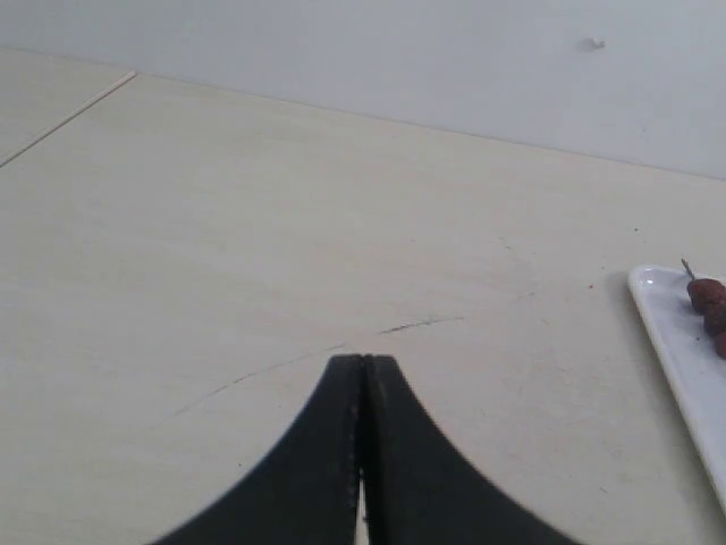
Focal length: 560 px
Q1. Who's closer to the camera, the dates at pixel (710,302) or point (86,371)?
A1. point (86,371)

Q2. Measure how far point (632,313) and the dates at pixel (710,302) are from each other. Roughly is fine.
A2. 57mm

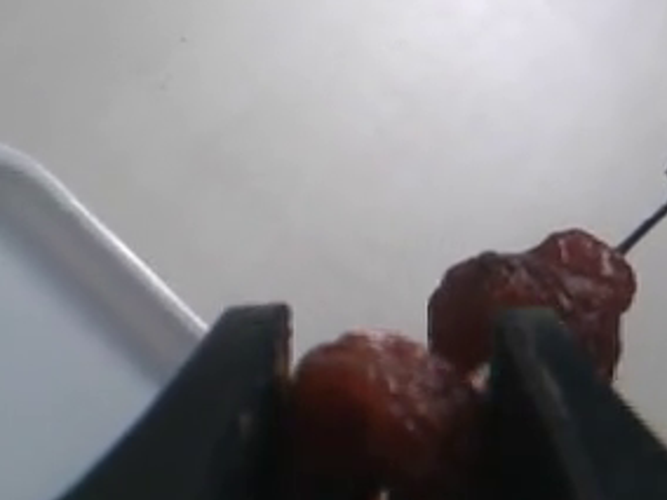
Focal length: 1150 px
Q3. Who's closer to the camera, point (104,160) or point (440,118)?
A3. point (104,160)

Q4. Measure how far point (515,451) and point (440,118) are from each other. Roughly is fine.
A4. 369mm

